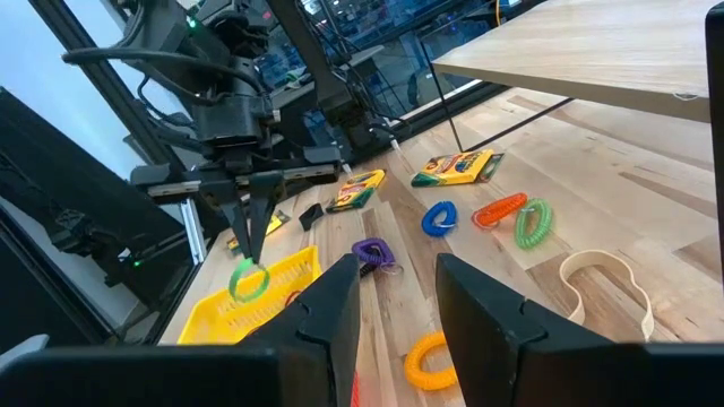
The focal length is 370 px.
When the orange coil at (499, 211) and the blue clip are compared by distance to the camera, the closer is the orange coil.
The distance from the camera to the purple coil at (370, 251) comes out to 0.422 m.
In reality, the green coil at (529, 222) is 0.032 m wide.
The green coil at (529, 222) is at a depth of 0.348 m.
